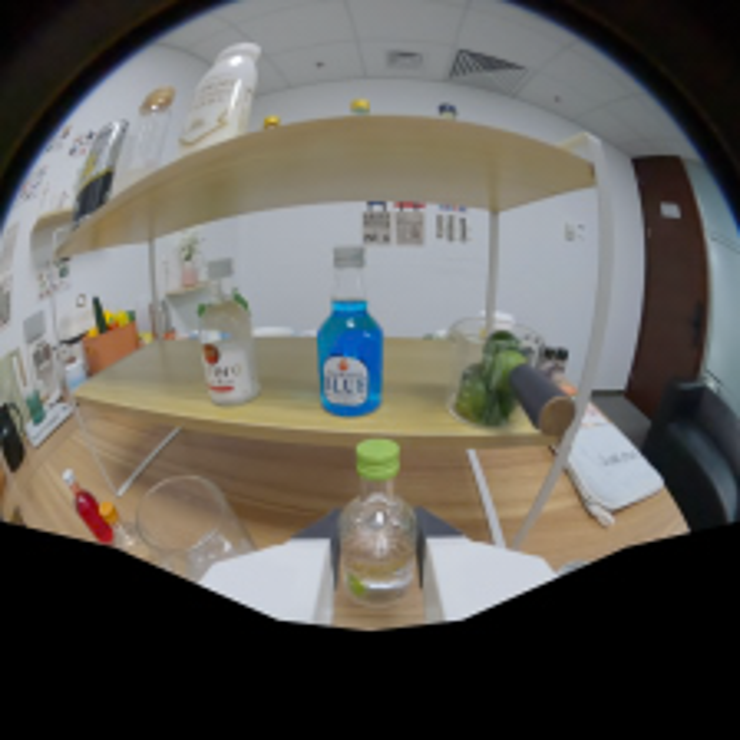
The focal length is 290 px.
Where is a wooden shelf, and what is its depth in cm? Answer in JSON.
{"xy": [282, 411], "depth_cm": 17.9}
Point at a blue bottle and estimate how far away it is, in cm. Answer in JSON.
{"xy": [348, 355], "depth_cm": 15.7}
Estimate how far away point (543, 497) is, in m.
0.169
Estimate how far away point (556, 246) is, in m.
1.647
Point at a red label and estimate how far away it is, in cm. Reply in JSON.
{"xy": [226, 348], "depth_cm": 16.5}
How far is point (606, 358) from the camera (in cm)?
193.1
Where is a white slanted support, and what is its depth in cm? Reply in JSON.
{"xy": [553, 480], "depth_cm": 16.2}
